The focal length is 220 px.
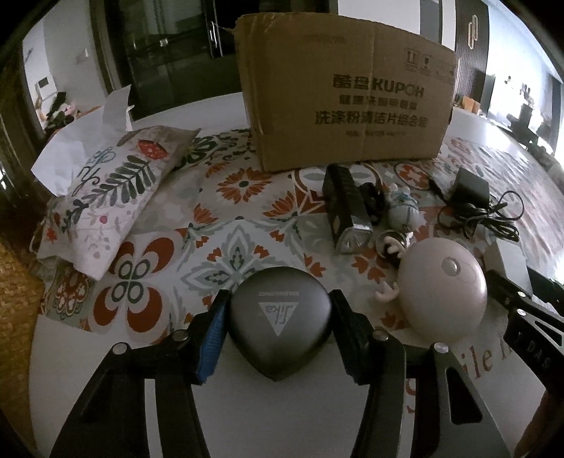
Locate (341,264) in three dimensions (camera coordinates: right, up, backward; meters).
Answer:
(0.041, -0.016, -0.140)

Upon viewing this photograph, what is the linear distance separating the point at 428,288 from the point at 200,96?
2.279ft

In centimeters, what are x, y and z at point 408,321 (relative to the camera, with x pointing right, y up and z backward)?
(7.5, -4.7, -10.3)

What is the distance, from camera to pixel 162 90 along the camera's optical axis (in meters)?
1.090

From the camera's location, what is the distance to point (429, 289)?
0.309ft

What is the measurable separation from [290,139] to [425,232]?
0.141 m

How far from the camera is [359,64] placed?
0.402 feet

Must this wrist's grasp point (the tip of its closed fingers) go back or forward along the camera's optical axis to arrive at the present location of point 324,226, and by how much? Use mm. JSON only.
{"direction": "forward", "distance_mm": 31}

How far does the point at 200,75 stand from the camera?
47.2 centimetres

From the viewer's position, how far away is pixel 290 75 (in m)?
0.129

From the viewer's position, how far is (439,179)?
192mm

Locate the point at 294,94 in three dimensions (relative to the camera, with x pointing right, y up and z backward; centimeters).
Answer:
(1.2, 11.4, -14.2)

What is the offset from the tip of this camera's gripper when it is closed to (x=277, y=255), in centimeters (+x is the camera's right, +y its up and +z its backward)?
(-0.1, 2.4, -1.8)

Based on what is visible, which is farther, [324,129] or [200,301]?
[324,129]

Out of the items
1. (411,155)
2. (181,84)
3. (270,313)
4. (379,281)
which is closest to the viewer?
(270,313)

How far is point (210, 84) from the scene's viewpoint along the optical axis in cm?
49.1

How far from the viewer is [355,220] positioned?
127 millimetres

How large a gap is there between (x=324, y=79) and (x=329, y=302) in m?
0.160

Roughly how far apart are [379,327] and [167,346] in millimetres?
111

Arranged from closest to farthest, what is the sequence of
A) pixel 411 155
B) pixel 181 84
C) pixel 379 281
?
pixel 379 281, pixel 411 155, pixel 181 84

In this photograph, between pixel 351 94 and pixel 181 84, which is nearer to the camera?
pixel 351 94

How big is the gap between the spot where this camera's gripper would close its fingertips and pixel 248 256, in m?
0.037

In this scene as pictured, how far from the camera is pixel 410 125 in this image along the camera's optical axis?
0.172m

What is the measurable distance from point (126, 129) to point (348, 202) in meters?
0.255

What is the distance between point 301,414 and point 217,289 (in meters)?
0.093

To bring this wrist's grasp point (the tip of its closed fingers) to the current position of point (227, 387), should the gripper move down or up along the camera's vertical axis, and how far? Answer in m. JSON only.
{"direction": "down", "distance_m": 0.046}

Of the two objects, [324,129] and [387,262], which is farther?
[324,129]
